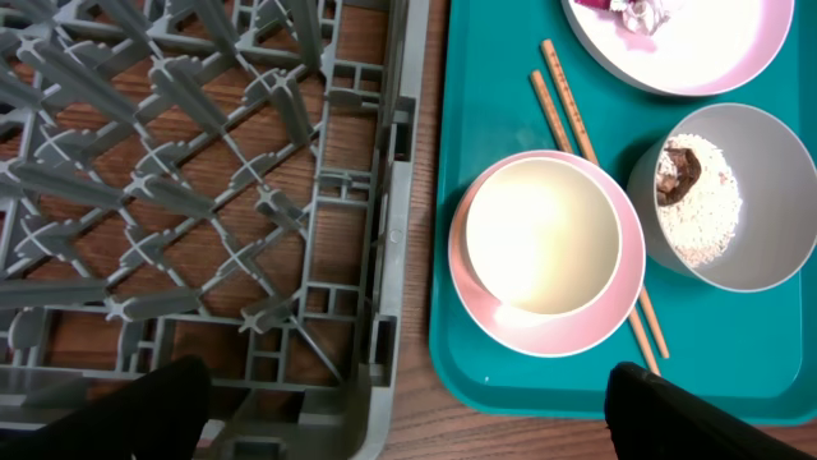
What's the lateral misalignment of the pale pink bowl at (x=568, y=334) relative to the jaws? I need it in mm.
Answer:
94 millimeters to the right
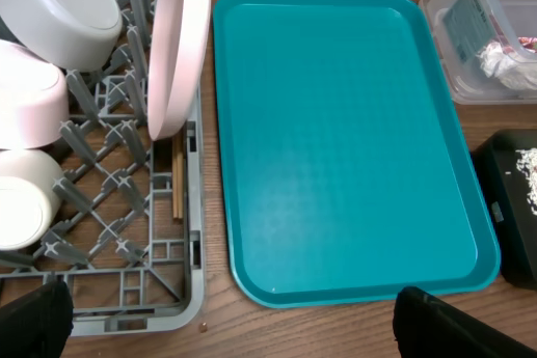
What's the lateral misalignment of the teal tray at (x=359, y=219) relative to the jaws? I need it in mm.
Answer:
142 millimeters to the right
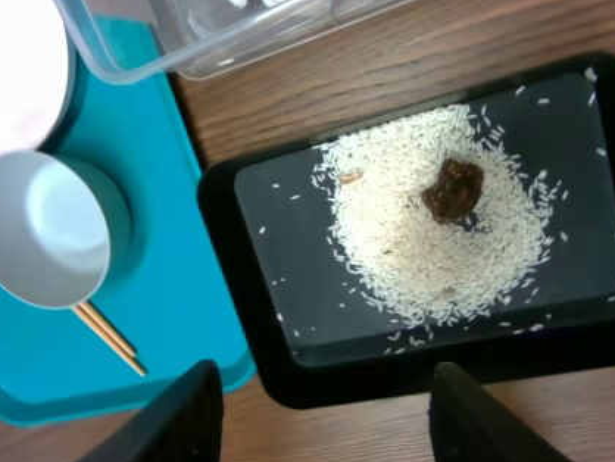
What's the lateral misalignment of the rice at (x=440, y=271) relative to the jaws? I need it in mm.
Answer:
80 millimeters to the right
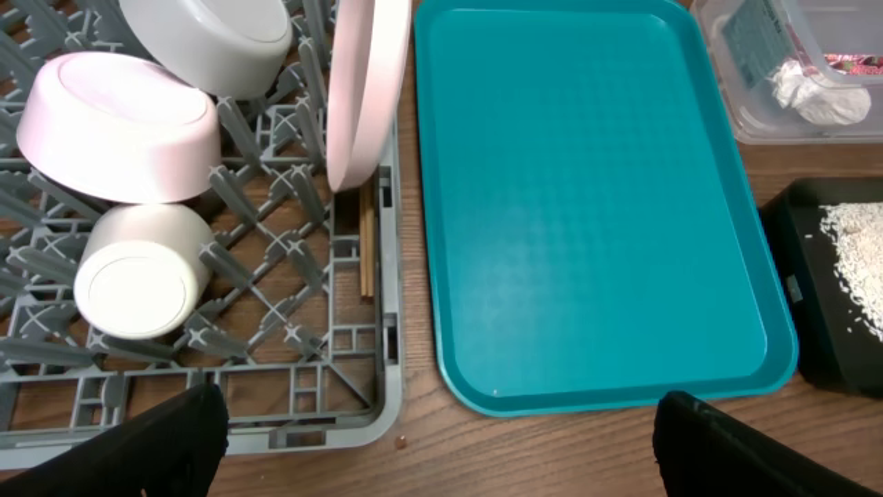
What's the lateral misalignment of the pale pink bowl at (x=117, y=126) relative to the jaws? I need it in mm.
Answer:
191 millimeters to the left
